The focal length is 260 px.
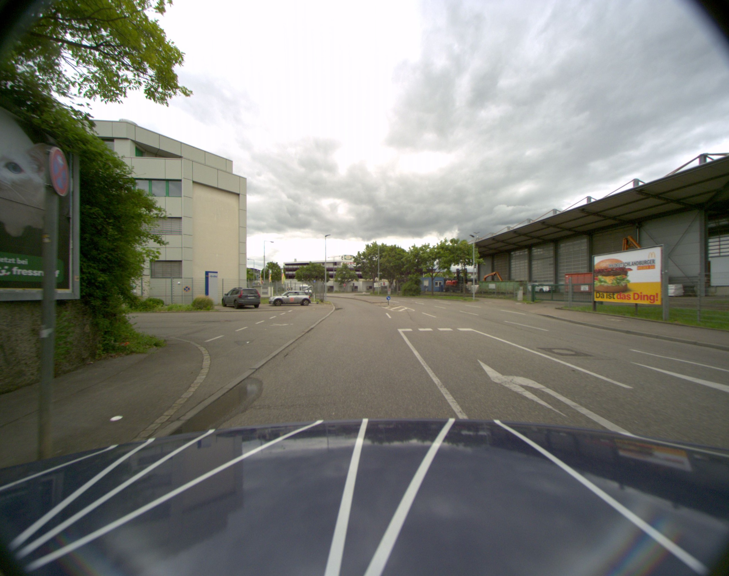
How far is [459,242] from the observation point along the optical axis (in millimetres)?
33163

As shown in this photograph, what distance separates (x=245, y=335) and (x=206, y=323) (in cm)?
499

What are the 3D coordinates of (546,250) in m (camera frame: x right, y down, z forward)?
(28.13, -6.25, 39.94)

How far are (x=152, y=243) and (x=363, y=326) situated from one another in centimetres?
740

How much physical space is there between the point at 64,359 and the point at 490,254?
58.1 m

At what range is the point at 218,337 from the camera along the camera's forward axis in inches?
358

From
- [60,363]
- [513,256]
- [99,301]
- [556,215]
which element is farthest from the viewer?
[513,256]

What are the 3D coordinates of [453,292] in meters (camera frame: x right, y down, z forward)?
(14.80, 0.24, 43.16)

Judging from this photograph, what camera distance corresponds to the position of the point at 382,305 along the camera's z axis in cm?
2266

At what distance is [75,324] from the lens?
487 centimetres

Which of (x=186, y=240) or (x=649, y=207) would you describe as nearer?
(x=186, y=240)

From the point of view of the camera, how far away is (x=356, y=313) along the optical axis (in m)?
18.4

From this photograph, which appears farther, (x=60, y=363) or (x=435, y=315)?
(x=435, y=315)

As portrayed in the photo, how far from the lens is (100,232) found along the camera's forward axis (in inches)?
216

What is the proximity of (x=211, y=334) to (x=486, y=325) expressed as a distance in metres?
10.9

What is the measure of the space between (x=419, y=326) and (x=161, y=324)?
12345 mm

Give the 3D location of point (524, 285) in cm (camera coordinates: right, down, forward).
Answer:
(2059, -73, 3322)

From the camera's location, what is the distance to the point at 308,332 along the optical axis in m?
10.0

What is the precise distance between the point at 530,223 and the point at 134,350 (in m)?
40.7

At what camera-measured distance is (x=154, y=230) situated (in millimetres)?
6128

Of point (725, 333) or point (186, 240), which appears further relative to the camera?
point (186, 240)

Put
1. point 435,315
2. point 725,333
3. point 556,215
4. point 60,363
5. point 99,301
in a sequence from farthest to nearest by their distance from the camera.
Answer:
point 556,215, point 435,315, point 725,333, point 99,301, point 60,363

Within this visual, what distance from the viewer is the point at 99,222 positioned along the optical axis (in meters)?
5.44
